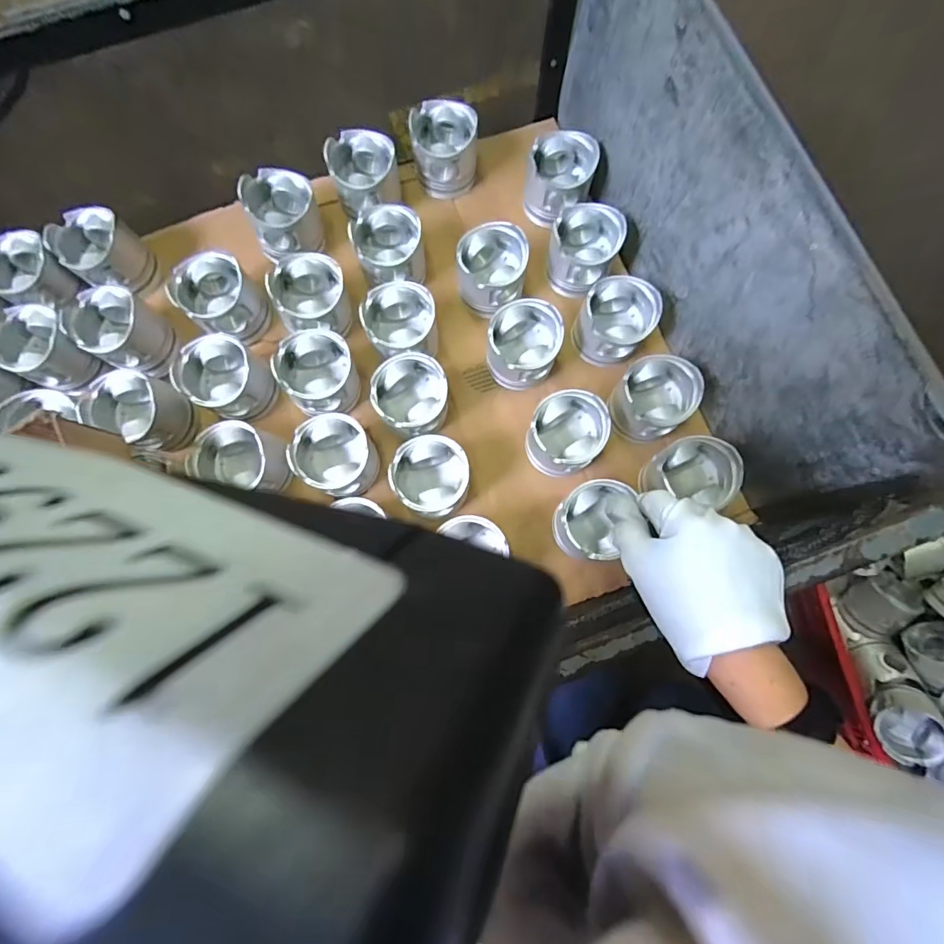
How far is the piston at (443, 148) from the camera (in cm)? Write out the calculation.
Opposite edges: (443, 98), (443, 198)
Real size: about 14.7 cm
Apparent size = 198 - 98 = 100 px
Focal length: about 470 px
Depth = focal length * real size / apparent size = 470 * 14.7 / 100 = 69.1 cm
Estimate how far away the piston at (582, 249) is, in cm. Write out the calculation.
Opposite edges: (584, 202), (584, 295)
Real size: about 12.9 cm
Apparent size = 295 - 202 = 93 px
Depth = focal length * real size / apparent size = 470 * 12.9 / 93 = 65.2 cm
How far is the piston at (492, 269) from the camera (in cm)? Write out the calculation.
Opposite edges: (489, 222), (489, 316)
Real size: about 12.8 cm
Apparent size = 316 - 222 = 94 px
Depth = focal length * real size / apparent size = 470 * 12.8 / 94 = 64.0 cm
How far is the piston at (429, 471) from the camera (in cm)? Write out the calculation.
Opposite edges: (429, 434), (429, 519)
Real size: about 10.7 cm
Apparent size = 519 - 434 = 85 px
Depth = focal length * real size / apparent size = 470 * 10.7 / 85 = 59.2 cm
